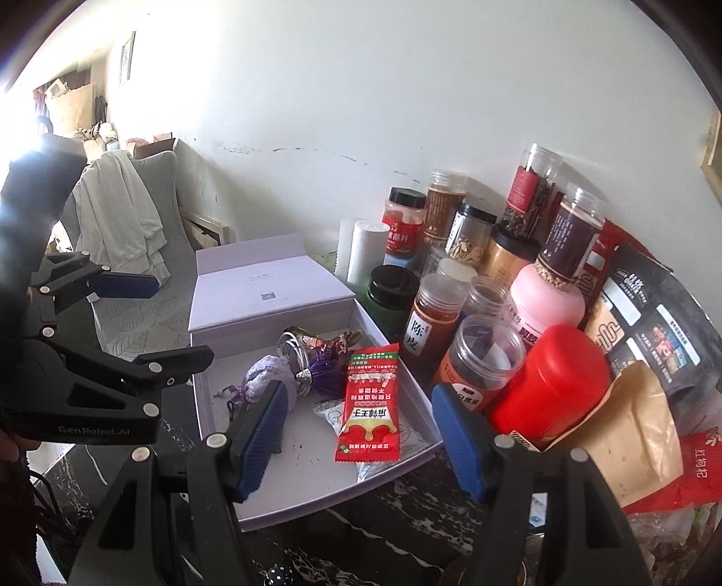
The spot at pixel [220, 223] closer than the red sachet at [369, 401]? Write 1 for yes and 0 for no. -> 0
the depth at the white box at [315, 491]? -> 0.237 m
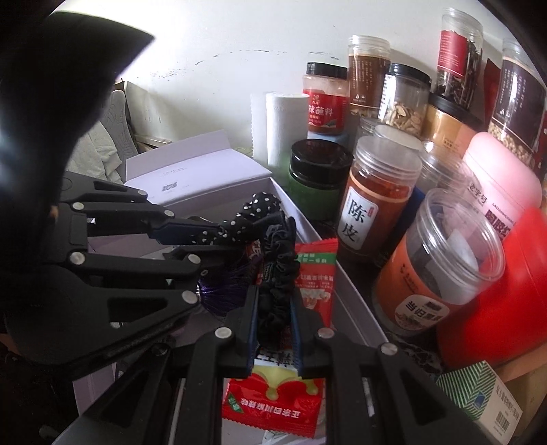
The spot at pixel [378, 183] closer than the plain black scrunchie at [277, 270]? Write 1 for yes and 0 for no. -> 0
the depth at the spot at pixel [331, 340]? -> 0.072 m
